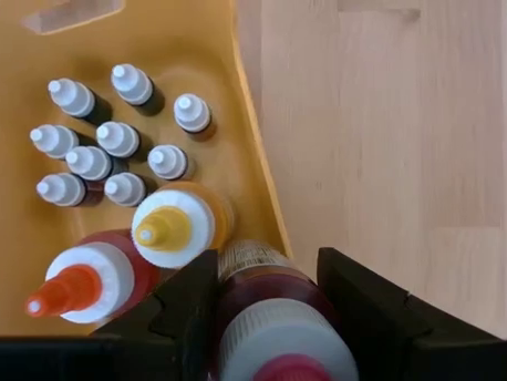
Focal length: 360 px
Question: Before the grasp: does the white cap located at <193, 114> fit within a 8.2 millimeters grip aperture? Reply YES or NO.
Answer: NO

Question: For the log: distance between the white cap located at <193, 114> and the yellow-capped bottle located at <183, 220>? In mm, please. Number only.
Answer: 78

